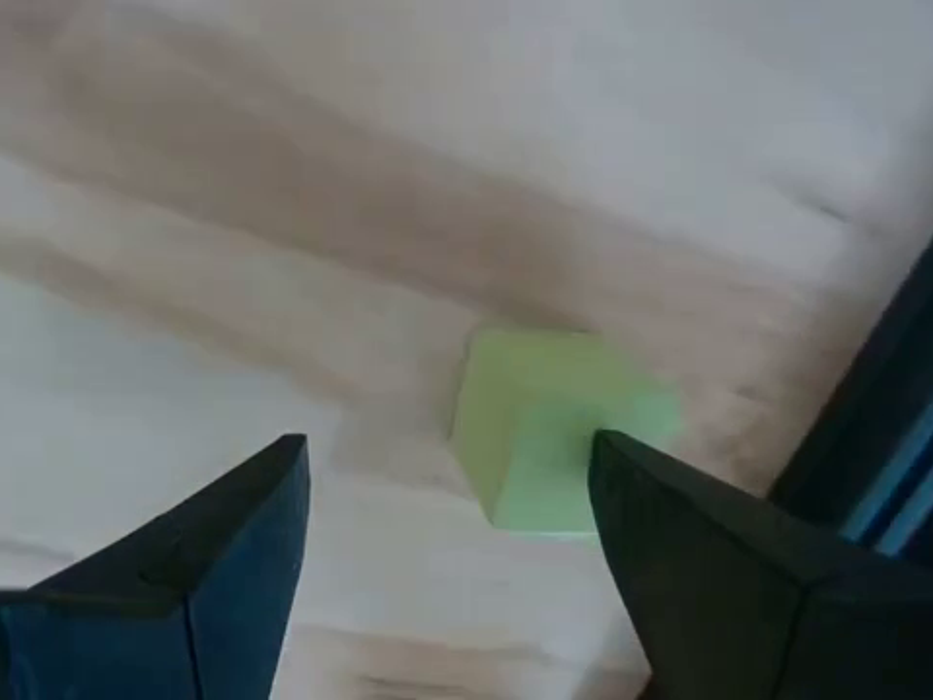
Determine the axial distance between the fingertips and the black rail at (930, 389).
3.0 cm
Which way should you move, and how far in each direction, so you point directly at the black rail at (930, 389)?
10.8 cm right, 0.0 cm up
